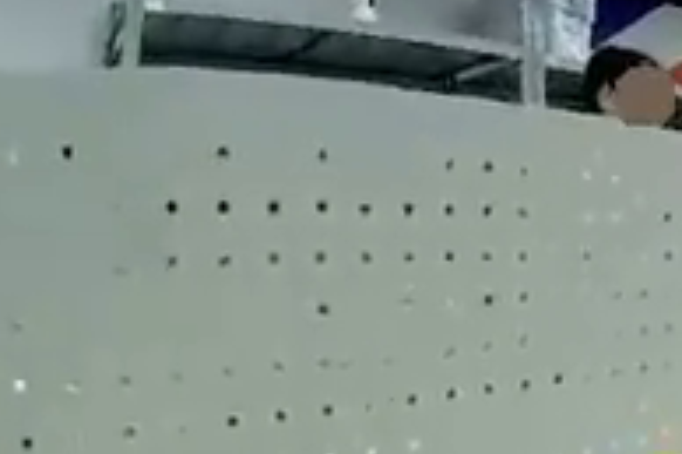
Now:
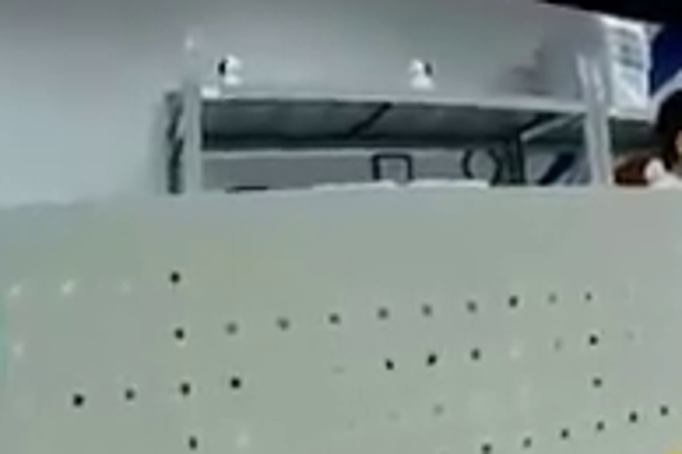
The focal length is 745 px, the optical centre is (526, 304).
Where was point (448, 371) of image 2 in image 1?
[384, 272]
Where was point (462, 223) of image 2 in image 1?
[408, 127]
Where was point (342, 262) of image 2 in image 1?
[290, 154]
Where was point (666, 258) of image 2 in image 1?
[604, 188]
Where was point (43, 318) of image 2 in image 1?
out of view
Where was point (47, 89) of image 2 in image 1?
out of view
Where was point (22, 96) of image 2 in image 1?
out of view
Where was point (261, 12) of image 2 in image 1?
out of view
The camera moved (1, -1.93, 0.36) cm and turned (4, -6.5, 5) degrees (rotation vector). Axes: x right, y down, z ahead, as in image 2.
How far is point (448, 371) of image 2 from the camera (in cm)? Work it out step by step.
In image 1: (384, 272)
Lens distortion: small
Without the rotation = (384, 272) rotated by (-4, 6.5, -5) degrees = (470, 333)
Disparity in y = 333 − 371 = -38 px
Pixels from centre = 333 − 304 = 29 px
Depth = (focal length × move down − pixels from centre × move ahead) / disparity = (745 × (-1.93) − 29 × 0.36) / (-38) = (-1437.85 − 10.44) / (-38) = -1448.29 / (-38) = 38.1 cm
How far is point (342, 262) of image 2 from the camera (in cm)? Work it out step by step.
In image 1: (290, 154)
Lens distortion: too large to triangulate
Depth ≈ 36.1 cm
